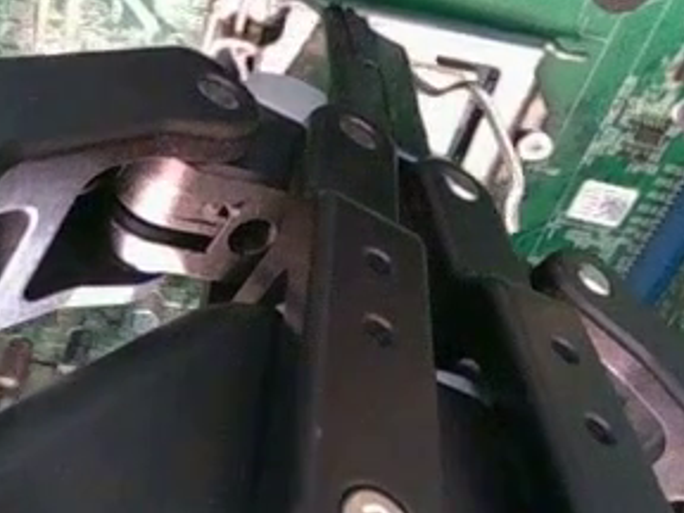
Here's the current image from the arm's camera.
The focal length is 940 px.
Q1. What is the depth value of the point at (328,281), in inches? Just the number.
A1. 3.5

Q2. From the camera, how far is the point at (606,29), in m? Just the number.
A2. 0.183

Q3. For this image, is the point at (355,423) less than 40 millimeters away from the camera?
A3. no

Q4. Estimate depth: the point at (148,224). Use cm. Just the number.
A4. 11.4

